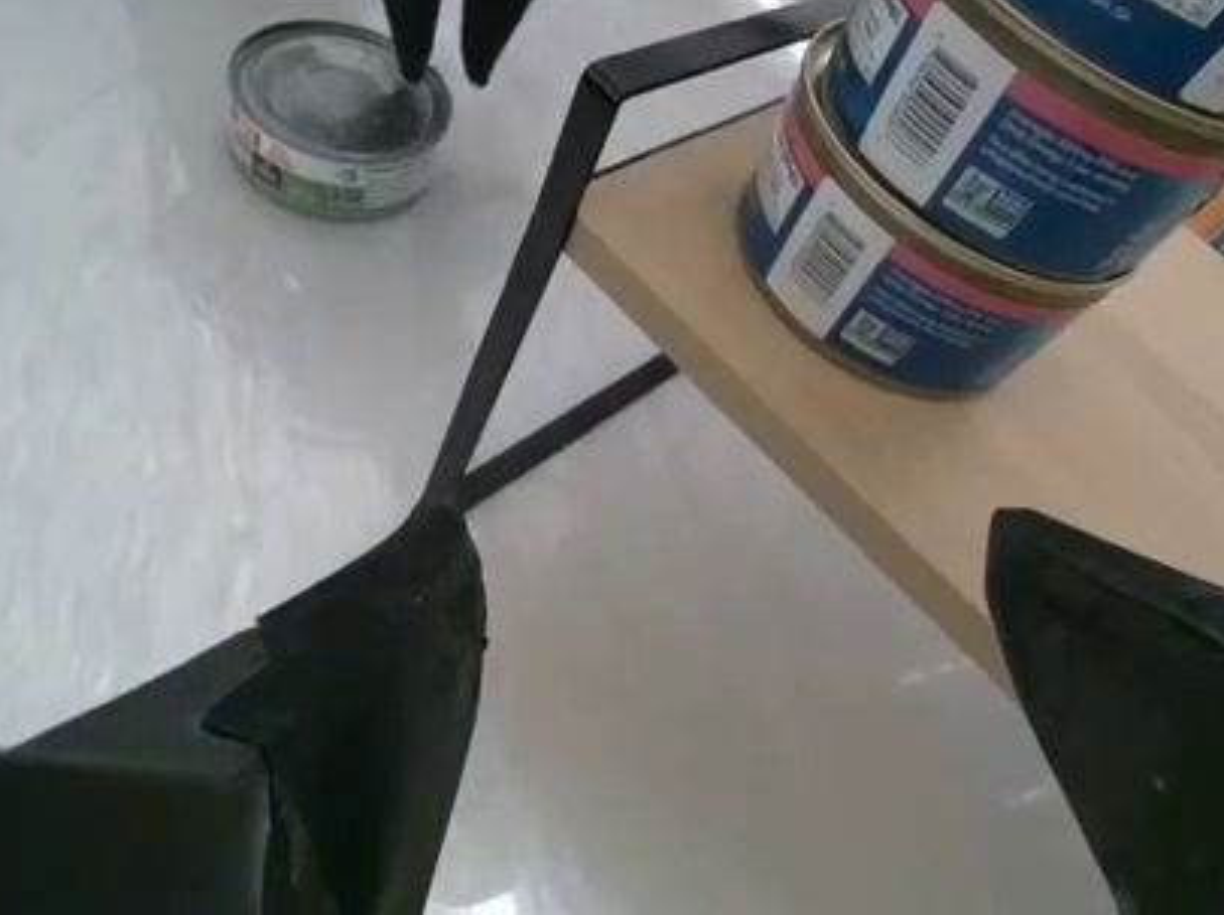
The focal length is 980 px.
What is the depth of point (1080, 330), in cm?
26.9
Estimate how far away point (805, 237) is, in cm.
21.0
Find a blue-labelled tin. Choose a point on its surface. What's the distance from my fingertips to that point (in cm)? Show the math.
Where the fingertips would meet: pixel (749, 543), depth ≈ 10.9 cm
Blue-labelled tin: pixel (1056, 164), depth ≈ 17.1 cm
Forward = object depth - fingertip depth = 17.1 - 10.9 = 6.2 cm
Right of the fingertips ≈ 6.0 cm
Down from the fingertips ≈ -5.6 cm
Straight-line distance = √(forward² + right² + down²) = √(6.2² + 6.0² + (-5.6)²) = 10.3 cm
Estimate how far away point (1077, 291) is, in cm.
19.6
